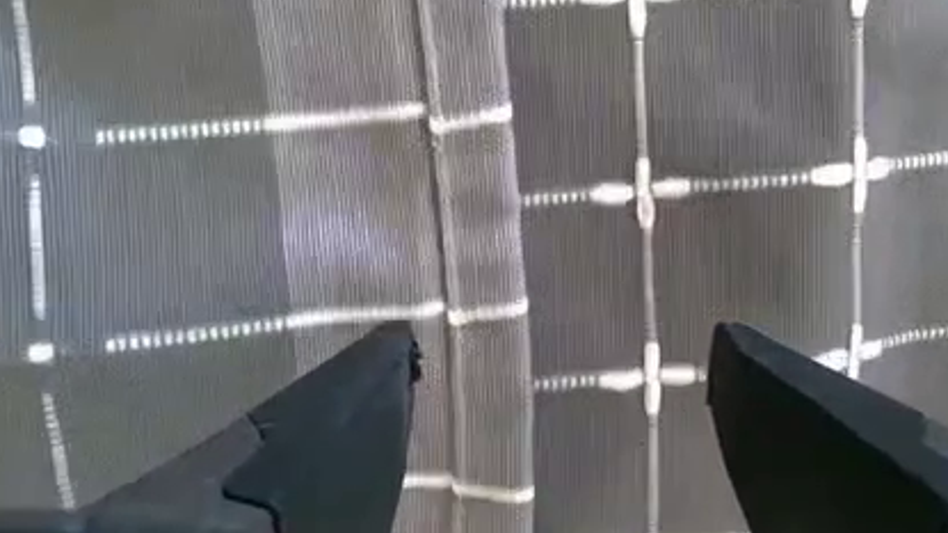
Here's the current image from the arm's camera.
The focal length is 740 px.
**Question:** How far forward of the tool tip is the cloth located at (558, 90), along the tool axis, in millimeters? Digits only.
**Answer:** 41

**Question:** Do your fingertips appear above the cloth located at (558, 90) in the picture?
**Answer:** no

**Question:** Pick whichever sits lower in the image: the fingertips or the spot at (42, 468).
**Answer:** the spot at (42, 468)

